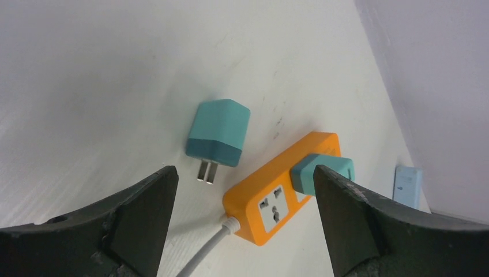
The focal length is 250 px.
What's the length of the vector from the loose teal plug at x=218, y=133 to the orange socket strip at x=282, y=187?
Estimated: 0.096 m.
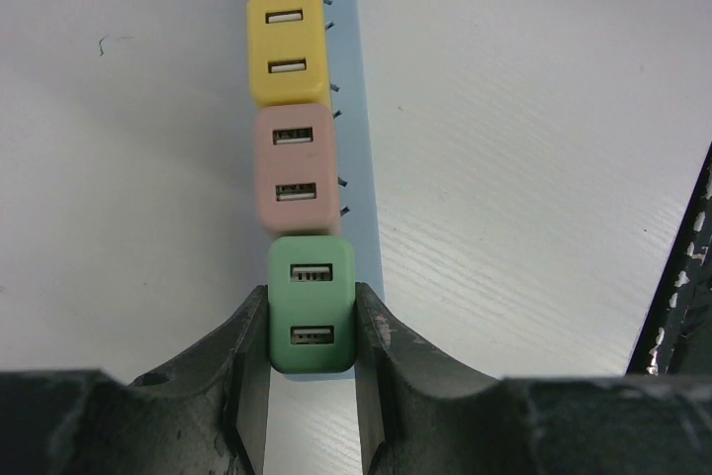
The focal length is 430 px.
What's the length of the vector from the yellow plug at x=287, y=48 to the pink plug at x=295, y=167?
Estimated: 0.039 m.
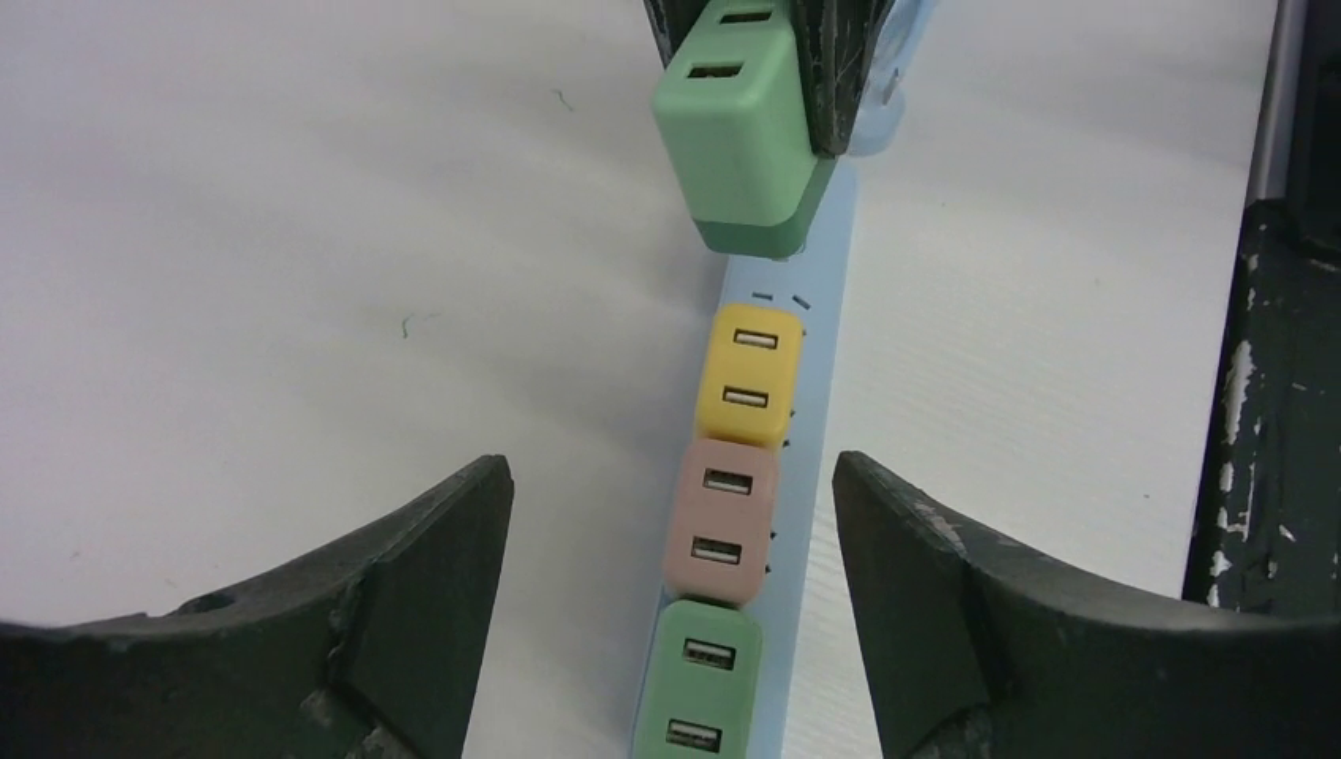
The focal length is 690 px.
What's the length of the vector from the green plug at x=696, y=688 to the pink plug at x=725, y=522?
Estimated: 0.039 m.
